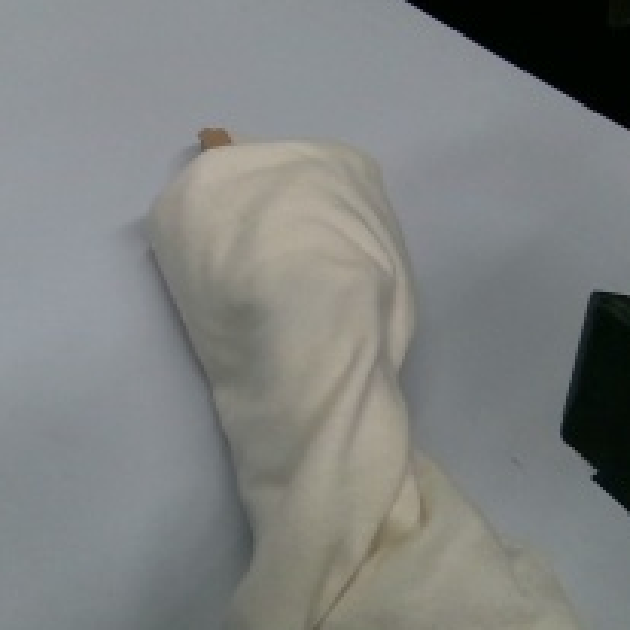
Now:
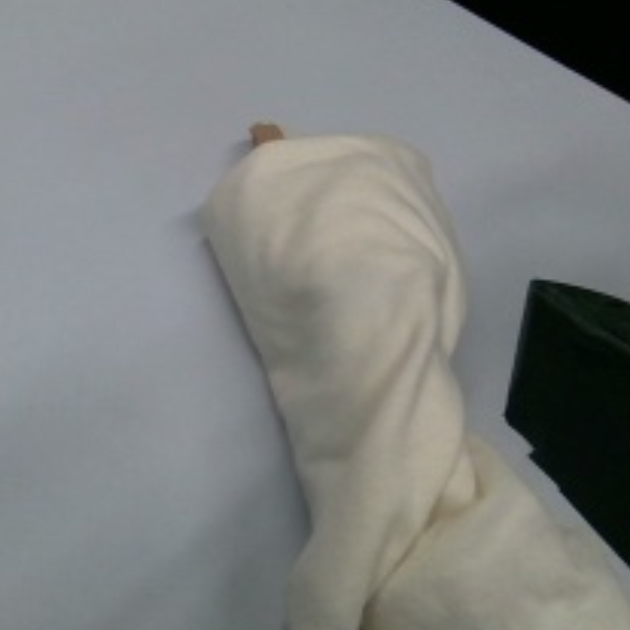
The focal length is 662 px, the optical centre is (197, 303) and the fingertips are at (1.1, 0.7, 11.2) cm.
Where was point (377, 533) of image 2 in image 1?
[316, 564]
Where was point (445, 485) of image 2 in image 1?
[389, 511]
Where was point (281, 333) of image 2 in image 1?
[224, 349]
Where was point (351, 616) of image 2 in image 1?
out of view
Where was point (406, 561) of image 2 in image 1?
[347, 594]
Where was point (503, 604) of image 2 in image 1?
out of view
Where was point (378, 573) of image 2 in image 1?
[318, 608]
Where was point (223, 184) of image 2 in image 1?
[168, 192]
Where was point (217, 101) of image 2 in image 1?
[166, 103]
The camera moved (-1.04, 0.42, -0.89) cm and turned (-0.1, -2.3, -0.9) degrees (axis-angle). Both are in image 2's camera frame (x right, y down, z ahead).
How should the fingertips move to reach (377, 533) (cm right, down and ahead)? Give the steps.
In image 1: (316, 564)
Lens distortion: small
With the camera's turn undone = (316, 564) rotated by (0.1, 2.3, 0.9) degrees = (339, 567)
Disparity in x = 339 - 377 = -38 px
Pixels from centre = 339 - 197 = 142 px
Depth = (focal length × move right - pixels from centre × move ahead) / disparity = (662 × (-1.04) - 142 × (-0.89)) / (-38) = (-688.48 - (-126.38)) / (-38) = -562.1 / (-38) = 14.8 cm
Right of the camera = (x - centre x) × depth / focal length = (377 - 197) × 14.8 / 662 = 4.0 cm
Down from the camera = (y - centre y) × depth / focal length = (533 - 303) × 14.8 / 662 = 5.1 cm
From the fingertips = (right, down, depth) - fingertips = (4.0, 5.1, 14.8) - (1.1, 0.7, 11.2) = (2.9, 4.4, 3.6) cm
Between the fingers? no
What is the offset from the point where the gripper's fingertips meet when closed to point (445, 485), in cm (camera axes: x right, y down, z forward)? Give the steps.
In image 1: (389, 511)
Lens distortion: small
With the camera's turn undone = (389, 511) rotated by (0.1, 2.3, 0.9) degrees = (415, 516)
Disparity in y = 516 - 485 = 31 px
Pixels from centre = 516 - 303 = 213 px
Depth = (focal length × move down - pixels from centre × move ahead) / disparity = (662 × 0.42 - 213 × (-0.89)) / 31 = (278.04 - (-189.57)) / 31 = 467.61 / 31 = 15.1 cm
Right of the camera = (x - centre x) × depth / focal length = (445 - 197) × 15.1 / 662 = 5.7 cm
Down from the camera = (y - centre y) × depth / focal length = (485 - 303) × 15.1 / 662 = 4.2 cm
From the fingertips = (right, down, depth) - fingertips = (5.7, 4.2, 15.1) - (1.1, 0.7, 11.2) = (4.6, 3.5, 3.9) cm
Between the fingers? no
